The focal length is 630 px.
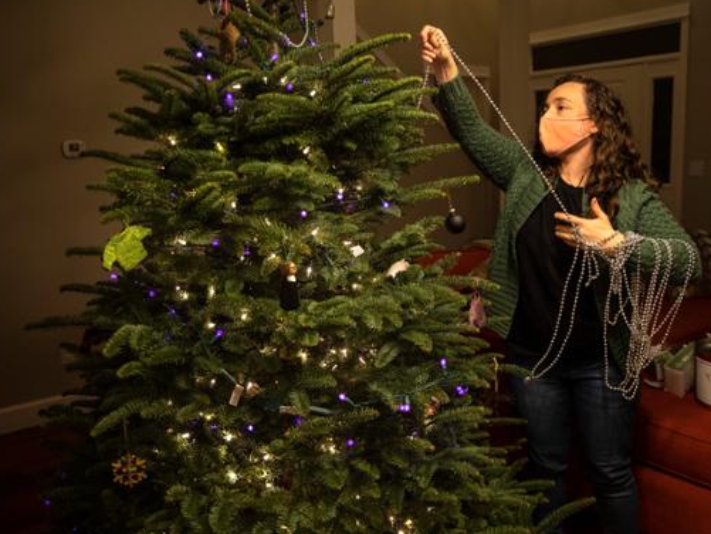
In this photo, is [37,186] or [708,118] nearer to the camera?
[37,186]

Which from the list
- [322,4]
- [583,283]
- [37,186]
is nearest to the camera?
[583,283]

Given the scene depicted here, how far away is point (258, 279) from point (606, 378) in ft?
3.16

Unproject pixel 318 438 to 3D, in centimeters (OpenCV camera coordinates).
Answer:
(-7, 31, 116)

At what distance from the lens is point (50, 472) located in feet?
4.76

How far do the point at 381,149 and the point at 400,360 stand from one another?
412 millimetres

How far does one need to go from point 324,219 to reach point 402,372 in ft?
1.07

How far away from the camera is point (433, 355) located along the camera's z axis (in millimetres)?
1270

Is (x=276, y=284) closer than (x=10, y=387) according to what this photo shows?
Yes

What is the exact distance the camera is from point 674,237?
56.1 inches

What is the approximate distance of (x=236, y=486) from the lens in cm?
115

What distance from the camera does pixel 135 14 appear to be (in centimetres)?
323

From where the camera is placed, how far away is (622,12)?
5.59m

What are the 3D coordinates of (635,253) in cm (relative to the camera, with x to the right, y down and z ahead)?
(61, -3, 136)

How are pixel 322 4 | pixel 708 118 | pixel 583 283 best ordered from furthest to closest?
pixel 708 118 → pixel 322 4 → pixel 583 283

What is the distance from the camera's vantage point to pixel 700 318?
3.13m

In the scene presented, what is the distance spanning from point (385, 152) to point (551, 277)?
1.96 ft

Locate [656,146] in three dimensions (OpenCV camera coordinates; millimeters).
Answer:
(2714, -1081, 5640)

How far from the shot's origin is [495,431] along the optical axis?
7.38ft

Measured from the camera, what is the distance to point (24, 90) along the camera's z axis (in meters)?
3.03

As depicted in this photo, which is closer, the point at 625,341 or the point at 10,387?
the point at 625,341

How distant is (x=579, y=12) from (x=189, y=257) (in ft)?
19.0

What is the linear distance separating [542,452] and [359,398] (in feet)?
2.50
